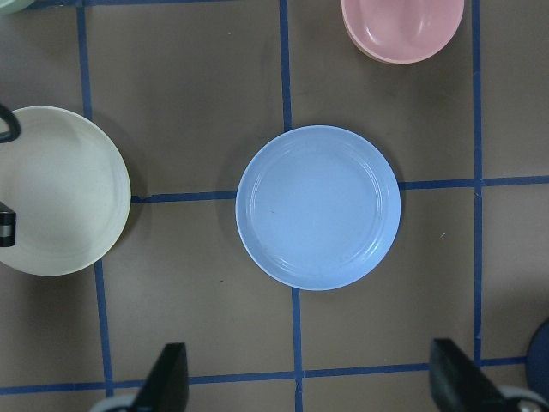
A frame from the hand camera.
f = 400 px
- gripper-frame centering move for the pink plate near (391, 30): 12.7 centimetres right and 23.3 centimetres up
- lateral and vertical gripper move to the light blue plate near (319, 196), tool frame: 4.1 centimetres right and 3.1 centimetres up
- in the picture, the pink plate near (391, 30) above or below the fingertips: above
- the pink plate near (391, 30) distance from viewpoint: 48.3 centimetres
